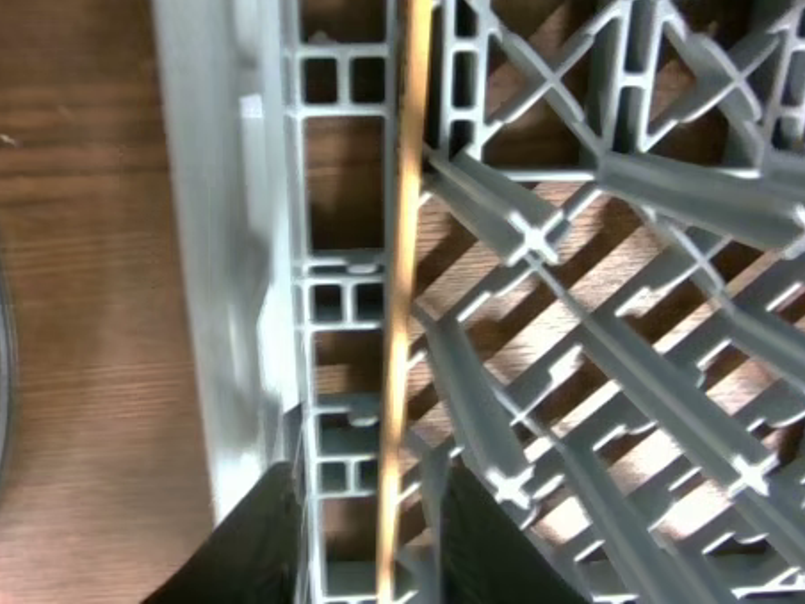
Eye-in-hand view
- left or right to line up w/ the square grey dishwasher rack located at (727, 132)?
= right
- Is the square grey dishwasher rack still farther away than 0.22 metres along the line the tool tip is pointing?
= No.
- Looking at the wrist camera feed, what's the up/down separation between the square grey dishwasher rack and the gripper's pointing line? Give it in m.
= up 0.038
